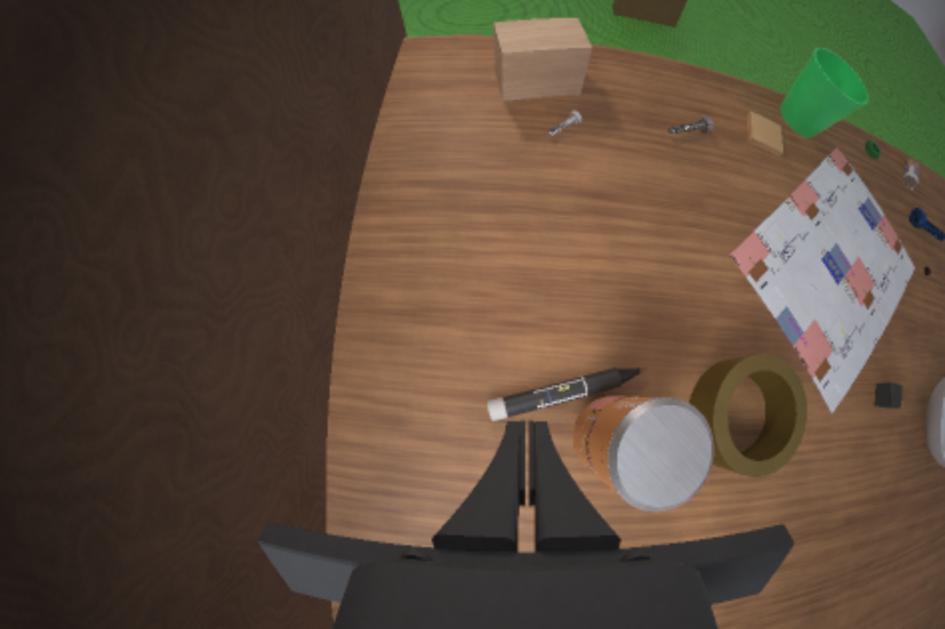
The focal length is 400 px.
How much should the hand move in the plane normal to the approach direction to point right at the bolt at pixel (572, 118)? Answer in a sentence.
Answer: Adjust 4.5 cm to the right and 12.1 cm up.
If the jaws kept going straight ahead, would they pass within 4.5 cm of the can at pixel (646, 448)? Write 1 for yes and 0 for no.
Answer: 0
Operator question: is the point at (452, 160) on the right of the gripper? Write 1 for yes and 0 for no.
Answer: 0
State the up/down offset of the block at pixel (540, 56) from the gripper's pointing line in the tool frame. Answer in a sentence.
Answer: Move 17.9 cm up.
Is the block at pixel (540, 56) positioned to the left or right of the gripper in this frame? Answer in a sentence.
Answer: For the block at pixel (540, 56), it's right.
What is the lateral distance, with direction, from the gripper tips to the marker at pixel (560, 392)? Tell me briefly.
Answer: Close to 2.7 cm to the right.
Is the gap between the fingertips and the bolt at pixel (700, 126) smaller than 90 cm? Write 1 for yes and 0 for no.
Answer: 1
